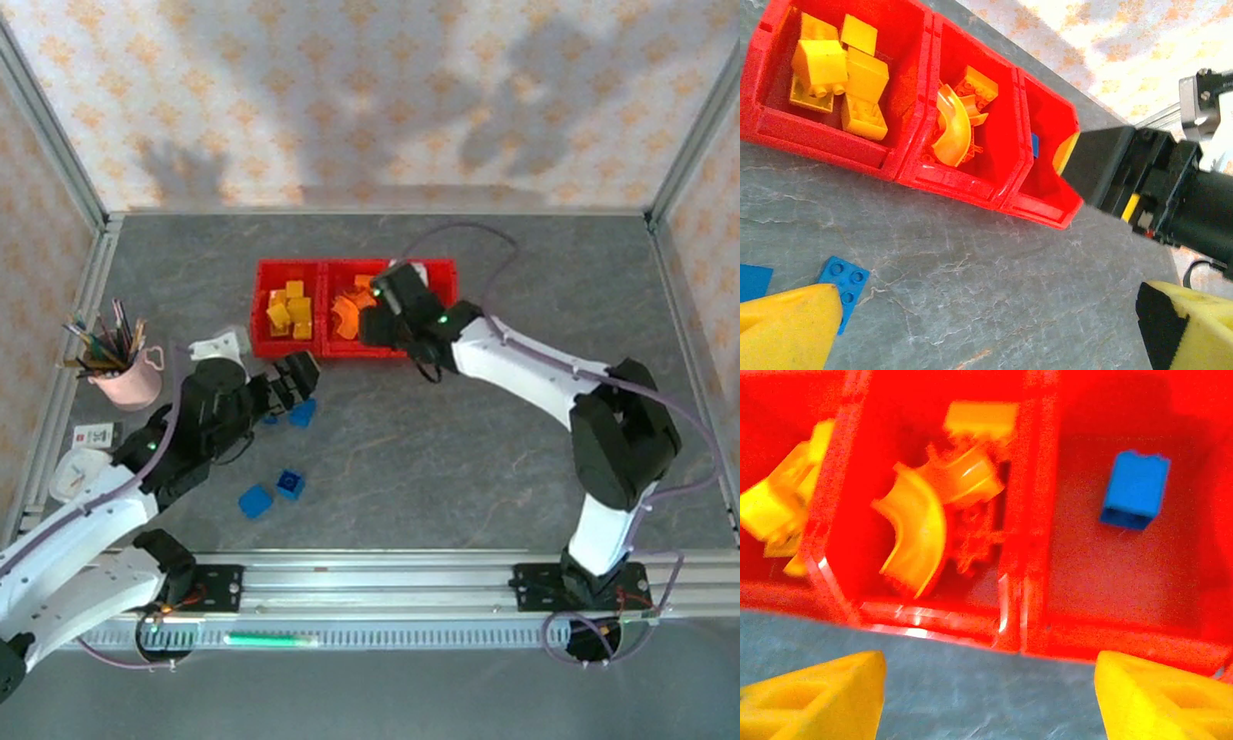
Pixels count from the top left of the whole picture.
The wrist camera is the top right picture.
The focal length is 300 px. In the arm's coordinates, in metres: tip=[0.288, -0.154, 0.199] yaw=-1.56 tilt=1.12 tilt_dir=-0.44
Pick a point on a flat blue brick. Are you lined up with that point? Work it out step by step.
Flat blue brick: pixel (842, 279)
Going straight down, the gripper lands at: (820, 327)
Offset right in the picture ≈ 0.004 m
Offset up in the picture ≈ 0.032 m
Picture right, in the arm's axes = (cos(yaw), sin(yaw)) = (cos(-1.56), sin(-1.56)) = (0.011, -1.000)
Picture up, in the arm's axes = (-sin(yaw), cos(yaw)) = (1.000, 0.011)
Move = offset right * picture right + offset up * picture up = 0.004 * (0.011, -1.000) + 0.032 * (1.000, 0.011) = (0.032, -0.004) m
Goal = tip + move = (0.288, -0.154) + (0.032, -0.004) = (0.320, -0.158) m
Distance to move = sqrt(0.032^2 + (-0.004)^2) = 0.032 m
Lined up (within 0.02 m)? 0.032 >= 0.02, so no
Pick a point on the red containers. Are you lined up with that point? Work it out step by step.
Red containers: pixel (824, 143)
Going straight down, the gripper lands at: (820, 327)
Offset right in the picture ≈ -0.036 m
Offset up in the picture ≈ 0.126 m
Picture right, in the arm's axes = (cos(yaw), sin(yaw)) = (cos(-1.56), sin(-1.56)) = (0.011, -1.000)
Picture up, in the arm's axes = (-sin(yaw), cos(yaw)) = (1.000, 0.011)
Move = offset right * picture right + offset up * picture up = -0.036 * (0.011, -1.000) + 0.126 * (1.000, 0.011) = (0.126, 0.037) m
Goal = tip + move = (0.288, -0.154) + (0.126, 0.037) = (0.414, -0.117) m
Distance to move = sqrt(0.126^2 + 0.037^2) = 0.131 m
Lined up (within 0.02 m)? 0.131 >= 0.02, so no
